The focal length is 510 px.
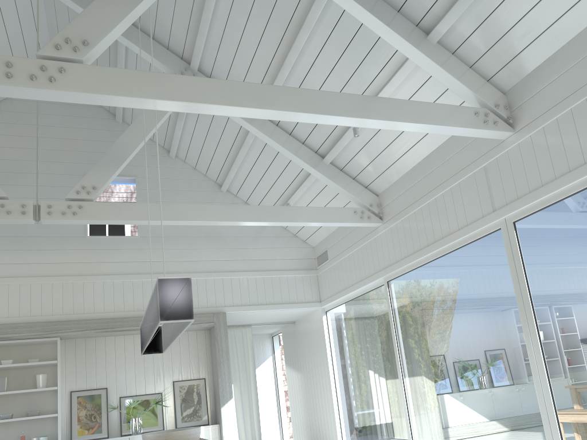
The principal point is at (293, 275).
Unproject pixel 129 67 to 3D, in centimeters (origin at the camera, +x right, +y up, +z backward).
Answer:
(-222, 281, -683)

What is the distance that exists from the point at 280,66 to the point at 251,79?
52 centimetres

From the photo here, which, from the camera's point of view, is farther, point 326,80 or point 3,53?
point 3,53

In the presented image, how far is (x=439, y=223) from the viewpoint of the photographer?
214 inches

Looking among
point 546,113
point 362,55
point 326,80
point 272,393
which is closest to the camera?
point 546,113

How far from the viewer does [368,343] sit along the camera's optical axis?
7.11 meters

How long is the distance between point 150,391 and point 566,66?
6.53 meters

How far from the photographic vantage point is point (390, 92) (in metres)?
4.99

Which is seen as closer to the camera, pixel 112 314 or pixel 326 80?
pixel 326 80

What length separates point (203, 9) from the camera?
5230mm

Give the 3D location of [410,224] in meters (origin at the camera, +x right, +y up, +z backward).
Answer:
(1.37, 0.60, -5.95)

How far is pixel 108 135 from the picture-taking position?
26.1 ft

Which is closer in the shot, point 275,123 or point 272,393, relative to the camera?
point 275,123

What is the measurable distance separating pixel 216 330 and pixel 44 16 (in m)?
4.88

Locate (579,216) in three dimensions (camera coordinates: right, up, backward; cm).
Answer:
(219, 45, -387)

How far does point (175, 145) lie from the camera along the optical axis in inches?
309

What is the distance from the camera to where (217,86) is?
3.52 m

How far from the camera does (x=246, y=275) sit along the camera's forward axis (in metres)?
8.14

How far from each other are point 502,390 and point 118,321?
515cm

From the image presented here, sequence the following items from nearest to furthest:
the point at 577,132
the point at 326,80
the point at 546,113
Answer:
the point at 577,132, the point at 546,113, the point at 326,80

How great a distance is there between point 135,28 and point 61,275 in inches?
137

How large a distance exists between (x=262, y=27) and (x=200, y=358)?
4.86m

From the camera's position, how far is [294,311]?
28.0 ft
